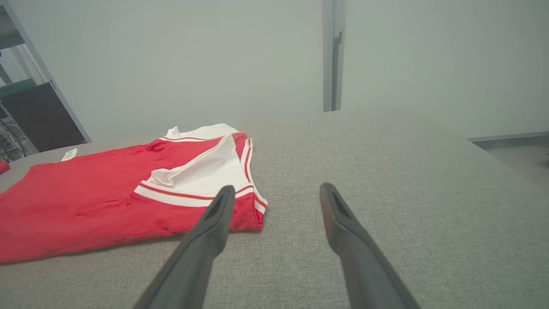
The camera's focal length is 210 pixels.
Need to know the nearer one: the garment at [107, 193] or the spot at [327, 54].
the garment at [107, 193]
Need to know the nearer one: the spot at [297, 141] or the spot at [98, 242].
the spot at [98, 242]
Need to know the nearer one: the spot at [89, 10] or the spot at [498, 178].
the spot at [498, 178]
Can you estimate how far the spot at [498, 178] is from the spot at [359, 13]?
613 mm
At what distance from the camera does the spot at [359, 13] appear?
618 mm
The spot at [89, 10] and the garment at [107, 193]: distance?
701 mm
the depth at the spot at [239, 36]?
655 mm
